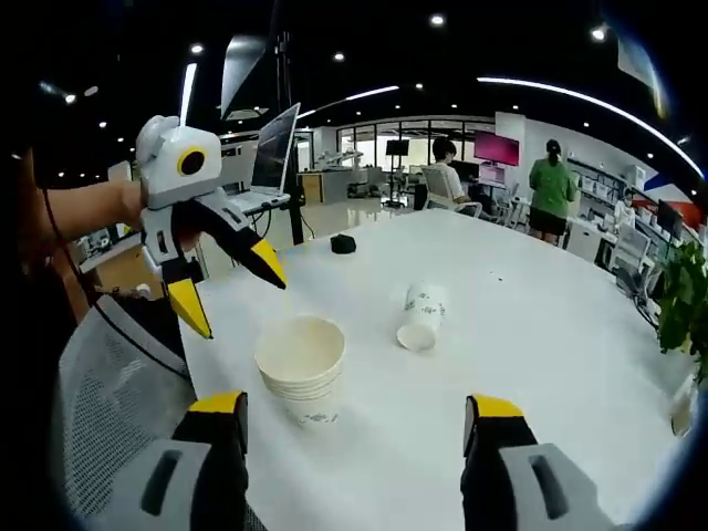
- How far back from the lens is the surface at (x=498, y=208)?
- Somewhere near 3080mm.
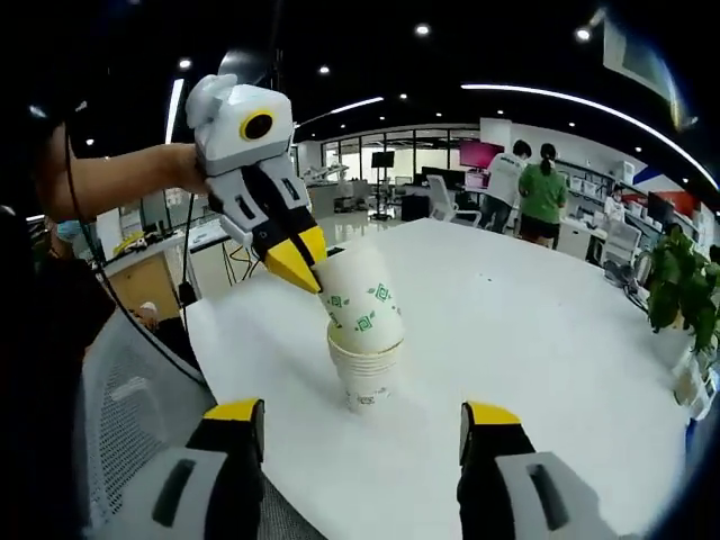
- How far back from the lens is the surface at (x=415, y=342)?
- Somewhere near 362mm.
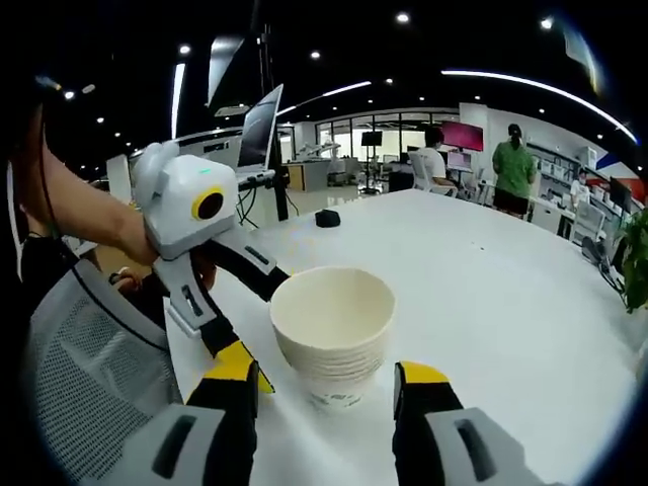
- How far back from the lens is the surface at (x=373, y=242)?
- Somewhere near 464mm.
